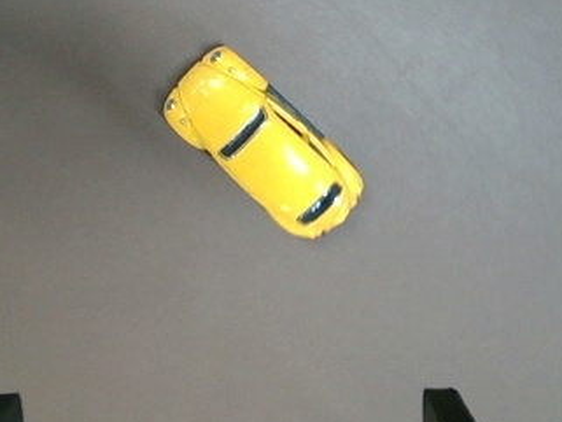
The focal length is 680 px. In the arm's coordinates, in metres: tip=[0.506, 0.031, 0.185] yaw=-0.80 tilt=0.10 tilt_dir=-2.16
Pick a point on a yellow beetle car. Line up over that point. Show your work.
Yellow beetle car: at (224, 107)
Spot straight below the gripper: (237, 194)
Gap right in the image ≈ -0.004 m
Gap up in the image ≈ 0.049 m
Image right, in the arm's axes = (cos(yaw), sin(yaw)) = (cos(-0.80), sin(-0.80)) = (0.697, -0.717)
Image up, in the arm's axes = (-sin(yaw), cos(yaw)) = (0.717, 0.697)
Move = gap right × image right + gap up × image up = -0.004 × (0.697, -0.717) + 0.049 × (0.717, 0.697) = (0.032, 0.037) m
Goal = tip + move = (0.506, 0.031) + (0.032, 0.037) = (0.538, 0.068) m
Distance to move = √(0.032² + 0.037²) = 0.049 m
Lined up already (within 0.02 m)? 0.049 ≥ 0.02, so no
